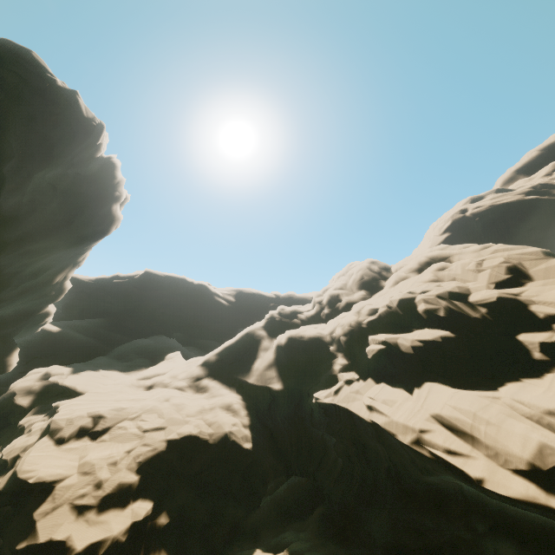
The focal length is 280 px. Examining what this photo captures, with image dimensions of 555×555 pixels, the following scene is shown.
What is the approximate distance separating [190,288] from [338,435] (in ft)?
127

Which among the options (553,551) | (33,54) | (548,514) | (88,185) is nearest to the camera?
(548,514)

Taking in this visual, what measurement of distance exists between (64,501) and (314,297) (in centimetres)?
2731

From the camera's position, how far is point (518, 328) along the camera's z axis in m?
13.8

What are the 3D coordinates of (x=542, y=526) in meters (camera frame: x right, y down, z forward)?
(12.39, 11.66, 12.98)

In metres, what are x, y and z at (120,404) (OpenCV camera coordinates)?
(-11.64, 9.45, 20.64)

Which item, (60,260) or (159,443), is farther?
(60,260)

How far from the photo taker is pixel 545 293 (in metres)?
14.1

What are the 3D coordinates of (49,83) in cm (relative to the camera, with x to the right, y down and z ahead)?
(-1291, -1099, 1574)

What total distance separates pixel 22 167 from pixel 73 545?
18039 mm

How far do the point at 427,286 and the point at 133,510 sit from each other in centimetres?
2171

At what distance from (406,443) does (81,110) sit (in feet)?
85.0

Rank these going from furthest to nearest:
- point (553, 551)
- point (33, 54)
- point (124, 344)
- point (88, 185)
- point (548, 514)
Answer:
point (124, 344), point (88, 185), point (33, 54), point (553, 551), point (548, 514)

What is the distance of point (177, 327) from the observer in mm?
47938

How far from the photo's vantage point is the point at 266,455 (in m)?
20.8

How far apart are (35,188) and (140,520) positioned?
19.5 meters

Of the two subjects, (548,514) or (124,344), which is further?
(124,344)

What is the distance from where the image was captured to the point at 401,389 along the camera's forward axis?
1467 cm

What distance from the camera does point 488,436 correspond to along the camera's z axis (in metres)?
9.53

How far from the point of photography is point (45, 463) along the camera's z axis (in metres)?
14.8

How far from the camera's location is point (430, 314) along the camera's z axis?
16.4 m

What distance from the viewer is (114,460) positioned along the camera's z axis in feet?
52.5

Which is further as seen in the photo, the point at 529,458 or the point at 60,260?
the point at 60,260
